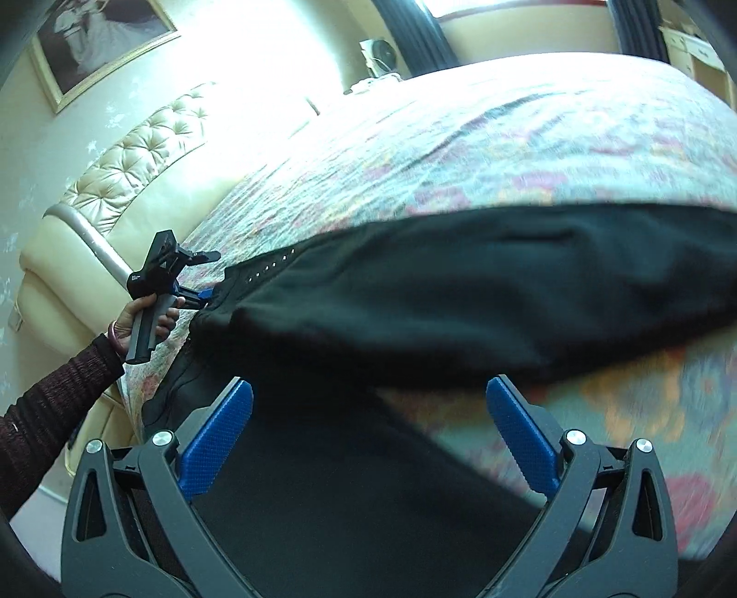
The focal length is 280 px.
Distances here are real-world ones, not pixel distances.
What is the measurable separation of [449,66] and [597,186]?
8.762ft

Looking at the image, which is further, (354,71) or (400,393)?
(354,71)

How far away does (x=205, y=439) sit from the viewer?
72mm

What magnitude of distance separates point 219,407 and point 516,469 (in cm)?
15.9

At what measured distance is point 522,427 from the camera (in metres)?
0.078

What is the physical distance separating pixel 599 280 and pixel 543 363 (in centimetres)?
7.8

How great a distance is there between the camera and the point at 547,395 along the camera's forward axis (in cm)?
14.7

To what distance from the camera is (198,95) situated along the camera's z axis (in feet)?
2.933

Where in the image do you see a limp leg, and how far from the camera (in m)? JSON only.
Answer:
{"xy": [484, 295], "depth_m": 0.206}

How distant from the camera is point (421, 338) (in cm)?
19.2

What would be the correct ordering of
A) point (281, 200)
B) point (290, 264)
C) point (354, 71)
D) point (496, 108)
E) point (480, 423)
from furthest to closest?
point (354, 71)
point (281, 200)
point (496, 108)
point (290, 264)
point (480, 423)

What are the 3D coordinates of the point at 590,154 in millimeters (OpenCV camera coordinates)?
(293, -192, 251)

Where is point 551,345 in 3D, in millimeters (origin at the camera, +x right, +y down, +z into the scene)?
(119, 30, 156)

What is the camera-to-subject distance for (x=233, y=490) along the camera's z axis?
192 mm

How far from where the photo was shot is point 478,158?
1.154 feet

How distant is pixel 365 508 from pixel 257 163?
4.284 ft

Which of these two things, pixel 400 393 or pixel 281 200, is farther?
pixel 281 200

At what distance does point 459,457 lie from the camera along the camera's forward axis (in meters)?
0.149
